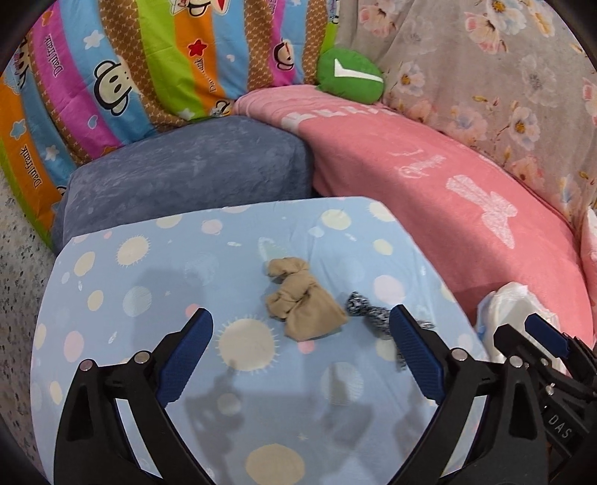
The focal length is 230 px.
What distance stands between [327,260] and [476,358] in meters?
0.261

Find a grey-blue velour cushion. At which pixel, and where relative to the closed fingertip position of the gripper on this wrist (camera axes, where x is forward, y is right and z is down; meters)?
[194, 164], offset (0.359, -0.251, -0.221)

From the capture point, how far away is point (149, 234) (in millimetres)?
312

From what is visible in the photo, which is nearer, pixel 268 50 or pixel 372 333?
pixel 372 333

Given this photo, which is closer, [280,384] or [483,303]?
[280,384]

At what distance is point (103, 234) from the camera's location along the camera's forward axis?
11.86 inches

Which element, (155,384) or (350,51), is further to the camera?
(350,51)

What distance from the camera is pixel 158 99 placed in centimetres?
52.9

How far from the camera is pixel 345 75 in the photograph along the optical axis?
0.865 meters

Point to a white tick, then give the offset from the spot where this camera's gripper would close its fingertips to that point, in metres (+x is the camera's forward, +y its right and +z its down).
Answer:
[349, 75], offset (0.732, 0.240, -0.830)

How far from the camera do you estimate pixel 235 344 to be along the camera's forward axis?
217mm

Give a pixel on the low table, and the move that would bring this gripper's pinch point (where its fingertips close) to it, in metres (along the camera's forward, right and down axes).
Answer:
(123,284), offset (0.114, -0.242, 0.023)

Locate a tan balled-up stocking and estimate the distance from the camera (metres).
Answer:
[304, 299], 0.232 metres

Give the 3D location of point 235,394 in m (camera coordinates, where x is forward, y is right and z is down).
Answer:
(0.179, -0.061, 0.147)

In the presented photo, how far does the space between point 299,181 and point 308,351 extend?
1.836 feet

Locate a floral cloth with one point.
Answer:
[504,75]

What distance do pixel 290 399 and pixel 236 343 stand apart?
0.265ft

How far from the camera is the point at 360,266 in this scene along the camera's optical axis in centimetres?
30.9

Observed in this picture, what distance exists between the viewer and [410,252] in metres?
0.340

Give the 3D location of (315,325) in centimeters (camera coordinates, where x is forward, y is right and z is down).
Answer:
(21.9, 1.6, 8.3)

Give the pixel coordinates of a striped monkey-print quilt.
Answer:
[112, 75]

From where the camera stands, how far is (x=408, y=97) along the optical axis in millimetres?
845

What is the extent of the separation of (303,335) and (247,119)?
0.773 metres
